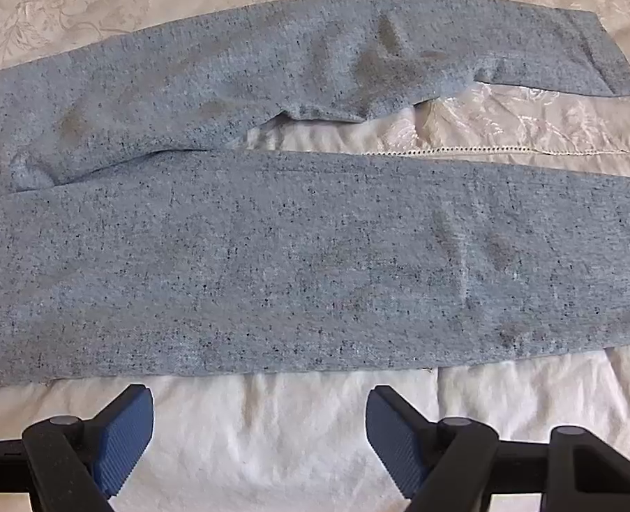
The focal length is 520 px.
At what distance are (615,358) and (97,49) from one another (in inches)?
23.43

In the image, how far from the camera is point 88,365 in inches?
13.44

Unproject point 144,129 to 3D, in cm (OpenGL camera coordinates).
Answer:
(-14.9, 11.3, -43.1)

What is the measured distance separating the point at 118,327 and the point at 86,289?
50 millimetres

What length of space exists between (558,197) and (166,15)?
0.480 meters

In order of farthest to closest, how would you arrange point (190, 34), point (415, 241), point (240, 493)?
point (190, 34) → point (415, 241) → point (240, 493)

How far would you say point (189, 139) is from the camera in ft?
1.419

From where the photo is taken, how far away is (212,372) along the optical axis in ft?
1.129

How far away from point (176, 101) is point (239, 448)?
0.322 metres

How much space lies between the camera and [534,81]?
0.487m

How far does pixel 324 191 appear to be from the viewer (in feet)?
1.389

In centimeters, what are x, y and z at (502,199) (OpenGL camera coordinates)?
(15.8, 4.8, -41.7)

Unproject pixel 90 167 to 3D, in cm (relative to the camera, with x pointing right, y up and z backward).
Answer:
(-20.1, 8.2, -43.3)

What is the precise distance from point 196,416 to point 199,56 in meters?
0.359

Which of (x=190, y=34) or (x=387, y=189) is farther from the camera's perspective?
(x=190, y=34)

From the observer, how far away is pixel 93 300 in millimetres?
376

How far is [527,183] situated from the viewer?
422 millimetres

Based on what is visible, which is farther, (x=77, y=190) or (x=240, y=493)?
(x=77, y=190)

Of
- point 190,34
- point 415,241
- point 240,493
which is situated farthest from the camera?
point 190,34

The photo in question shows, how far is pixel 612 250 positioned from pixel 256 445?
0.328m

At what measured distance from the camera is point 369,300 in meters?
0.378

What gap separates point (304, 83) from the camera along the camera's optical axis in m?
0.486
